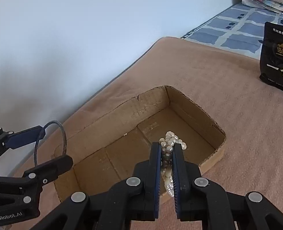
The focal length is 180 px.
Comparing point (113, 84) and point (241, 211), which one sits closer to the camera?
point (241, 211)

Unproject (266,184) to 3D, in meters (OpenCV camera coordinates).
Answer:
(0.189, 0.115, 0.211)

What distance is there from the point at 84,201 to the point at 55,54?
395 mm

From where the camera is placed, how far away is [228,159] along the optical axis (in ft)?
0.86

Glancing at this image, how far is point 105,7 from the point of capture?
15.58 inches

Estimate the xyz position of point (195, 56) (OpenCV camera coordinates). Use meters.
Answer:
(0.154, -0.166, 0.469)

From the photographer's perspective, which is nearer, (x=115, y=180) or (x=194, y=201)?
(x=194, y=201)

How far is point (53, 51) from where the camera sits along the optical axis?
1.194 feet

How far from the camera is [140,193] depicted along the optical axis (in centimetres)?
7.8

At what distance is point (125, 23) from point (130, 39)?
5.3 centimetres

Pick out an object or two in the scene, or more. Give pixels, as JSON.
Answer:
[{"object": "pearl necklace", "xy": [171, 140]}, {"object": "bangle", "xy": [64, 139]}]

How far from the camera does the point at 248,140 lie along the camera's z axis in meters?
0.27

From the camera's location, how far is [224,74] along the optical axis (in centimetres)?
39.8

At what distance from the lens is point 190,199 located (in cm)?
7.2

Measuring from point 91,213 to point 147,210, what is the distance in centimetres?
2.5

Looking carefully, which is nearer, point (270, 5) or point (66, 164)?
point (66, 164)

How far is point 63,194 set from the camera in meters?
0.25

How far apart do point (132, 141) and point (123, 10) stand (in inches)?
13.96
